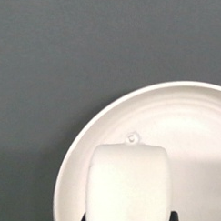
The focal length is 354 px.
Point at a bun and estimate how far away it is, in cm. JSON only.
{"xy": [128, 206], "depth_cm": 13.4}
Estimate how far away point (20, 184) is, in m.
0.294
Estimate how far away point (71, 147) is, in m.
0.264
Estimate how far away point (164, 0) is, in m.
0.279
